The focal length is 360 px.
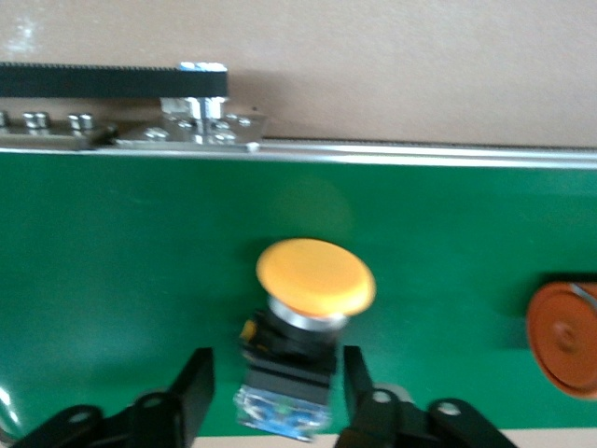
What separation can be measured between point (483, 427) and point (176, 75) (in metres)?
0.16

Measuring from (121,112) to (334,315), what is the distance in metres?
0.14

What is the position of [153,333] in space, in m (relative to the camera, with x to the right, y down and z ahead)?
(-0.064, 0.046, 0.156)

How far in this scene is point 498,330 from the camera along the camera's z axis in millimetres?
164

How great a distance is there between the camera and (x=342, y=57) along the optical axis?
0.17m

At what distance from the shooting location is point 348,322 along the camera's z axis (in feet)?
0.52

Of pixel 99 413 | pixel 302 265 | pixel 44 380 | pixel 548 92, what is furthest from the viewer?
pixel 548 92

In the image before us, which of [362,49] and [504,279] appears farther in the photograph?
[362,49]

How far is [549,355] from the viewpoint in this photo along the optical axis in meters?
0.15

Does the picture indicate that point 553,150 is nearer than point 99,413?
No

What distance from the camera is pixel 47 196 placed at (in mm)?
128

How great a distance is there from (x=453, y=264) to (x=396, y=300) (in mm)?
27

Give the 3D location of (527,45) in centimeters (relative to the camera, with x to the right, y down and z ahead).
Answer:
(11.2, -9.1, 17.7)

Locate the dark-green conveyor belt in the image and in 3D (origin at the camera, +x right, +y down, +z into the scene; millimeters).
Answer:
[112, 262], at (-74, 14, 141)

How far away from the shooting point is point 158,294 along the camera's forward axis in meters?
0.15

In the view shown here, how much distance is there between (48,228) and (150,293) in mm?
44

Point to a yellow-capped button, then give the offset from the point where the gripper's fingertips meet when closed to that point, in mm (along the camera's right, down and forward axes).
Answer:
(308, 322), offset (13, -28, -31)

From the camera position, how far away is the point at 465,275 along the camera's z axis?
0.491ft

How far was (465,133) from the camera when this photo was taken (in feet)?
0.64
